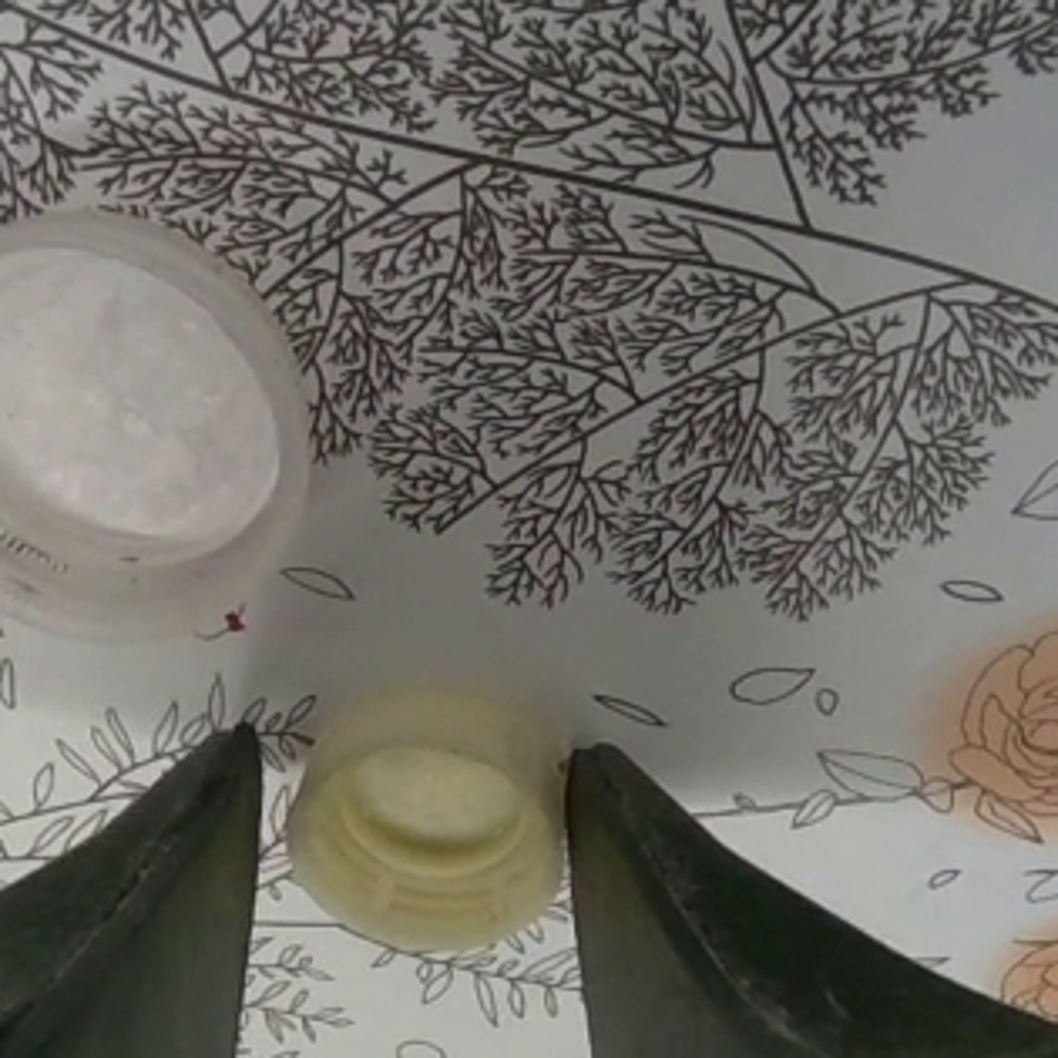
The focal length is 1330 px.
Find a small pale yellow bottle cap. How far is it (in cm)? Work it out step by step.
Pixel: (431, 794)
Edges: (424, 690), (424, 948)
Size in pixels = 948 − 690 = 258 px
Real size ≈ 3.0 cm
Distance from the camera = focal length × real size ÷ size in pixels = 1330 × 3.0 ÷ 258 = 15.5 cm
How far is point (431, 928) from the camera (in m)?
0.148
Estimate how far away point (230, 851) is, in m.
0.123
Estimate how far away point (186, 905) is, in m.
0.103
